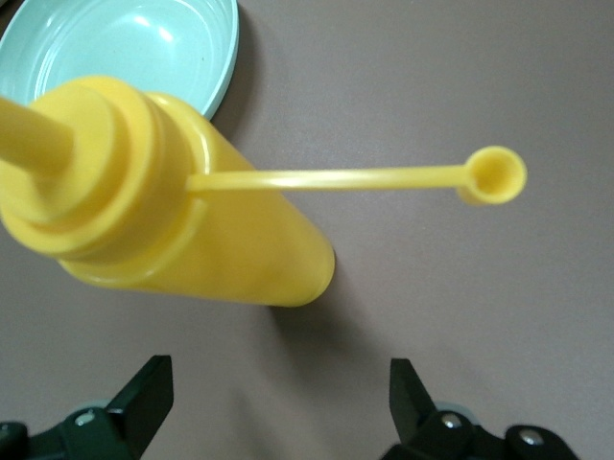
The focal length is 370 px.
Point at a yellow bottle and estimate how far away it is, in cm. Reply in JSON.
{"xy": [101, 155], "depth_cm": 6.6}
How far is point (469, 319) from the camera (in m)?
0.183
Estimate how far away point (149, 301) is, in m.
0.231
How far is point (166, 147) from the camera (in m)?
0.071
